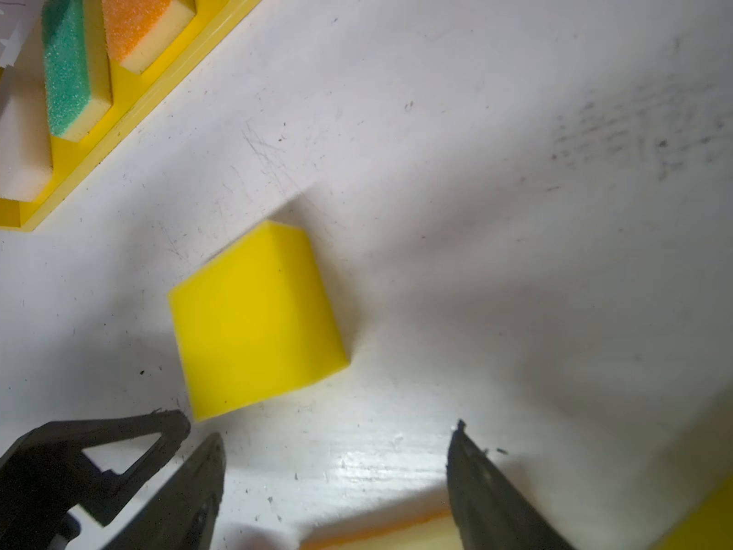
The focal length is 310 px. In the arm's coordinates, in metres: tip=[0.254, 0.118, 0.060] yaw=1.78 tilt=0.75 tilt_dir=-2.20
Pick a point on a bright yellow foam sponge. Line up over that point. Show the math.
Bright yellow foam sponge: at (254, 321)
Where the gripper would land: (394, 398)
Gap right in the image ~ -0.056 m
Gap up in the image ~ 0.032 m
Image right, in the arm's axes = (cos(yaw), sin(yaw)) = (cos(1.78), sin(1.78)) = (-0.208, 0.978)
Image up, in the arm's axes = (-sin(yaw), cos(yaw)) = (-0.978, -0.208)
Move = gap right * image right + gap up * image up = -0.056 * (-0.208, 0.978) + 0.032 * (-0.978, -0.208) = (-0.020, -0.061) m
Goal = tip + move = (0.254, 0.118) + (-0.020, -0.061) = (0.234, 0.057) m
Length of the move = sqrt((-0.020)**2 + (-0.061)**2) = 0.064 m
Lined up to begin with (within 0.02 m)? 0.064 >= 0.02, so no
